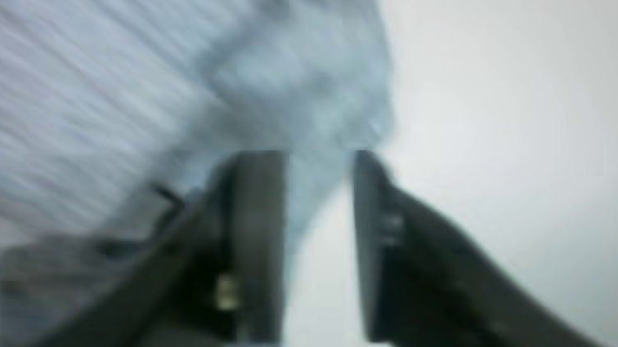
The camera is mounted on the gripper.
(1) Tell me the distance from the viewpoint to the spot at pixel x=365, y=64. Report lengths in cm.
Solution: 19.6 centimeters
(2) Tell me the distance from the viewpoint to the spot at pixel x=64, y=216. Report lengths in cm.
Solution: 16.0 centimeters
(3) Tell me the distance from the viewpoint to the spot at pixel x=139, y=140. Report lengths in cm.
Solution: 16.6 centimeters
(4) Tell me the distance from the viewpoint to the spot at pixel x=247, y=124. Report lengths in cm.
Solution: 18.0 centimeters
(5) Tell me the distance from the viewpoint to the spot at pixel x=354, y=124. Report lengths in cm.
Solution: 19.8 centimeters
